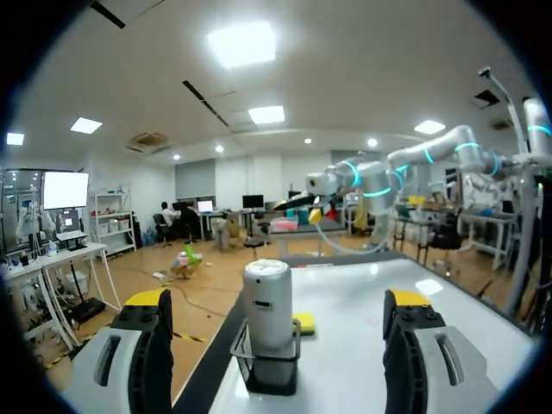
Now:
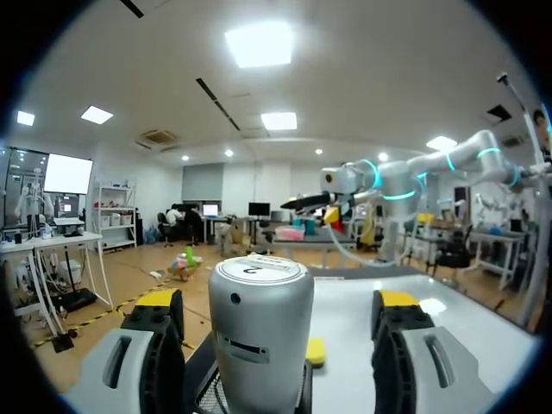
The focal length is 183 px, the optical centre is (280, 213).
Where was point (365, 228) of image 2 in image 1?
[358, 213]
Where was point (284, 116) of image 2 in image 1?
[271, 109]
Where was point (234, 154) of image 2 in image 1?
[224, 150]
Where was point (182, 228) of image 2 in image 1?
[178, 226]
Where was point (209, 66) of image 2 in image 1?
[194, 69]
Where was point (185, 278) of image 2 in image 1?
[187, 276]
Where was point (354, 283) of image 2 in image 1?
[343, 268]
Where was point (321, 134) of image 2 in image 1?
[309, 125]
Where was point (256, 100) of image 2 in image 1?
[243, 97]
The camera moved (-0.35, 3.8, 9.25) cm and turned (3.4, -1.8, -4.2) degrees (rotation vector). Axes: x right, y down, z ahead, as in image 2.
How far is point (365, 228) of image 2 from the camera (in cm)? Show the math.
Match in image 1: (358, 213)
Lens distortion: too large to triangulate
Depth ≈ 434.9 cm
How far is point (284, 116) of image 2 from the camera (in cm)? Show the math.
Match in image 1: (271, 109)
Lens distortion: too large to triangulate
Depth ≈ 285.2 cm
